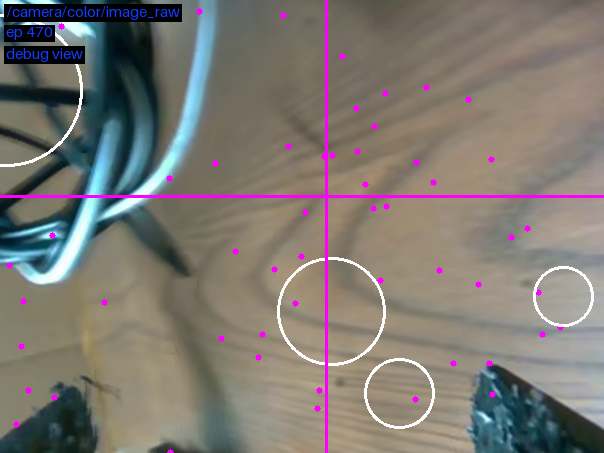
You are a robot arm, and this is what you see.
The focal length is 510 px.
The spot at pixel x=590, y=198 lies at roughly sixteen centimetres from the camera.
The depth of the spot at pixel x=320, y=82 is twenty-six centimetres.
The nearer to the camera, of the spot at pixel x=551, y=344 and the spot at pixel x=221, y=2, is the spot at pixel x=551, y=344.
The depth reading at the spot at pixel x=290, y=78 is twenty-eight centimetres.
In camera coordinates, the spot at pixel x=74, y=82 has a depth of seventy centimetres.
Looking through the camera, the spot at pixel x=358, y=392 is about twenty-eight centimetres away.
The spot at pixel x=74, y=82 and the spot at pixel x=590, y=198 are seventy centimetres apart.
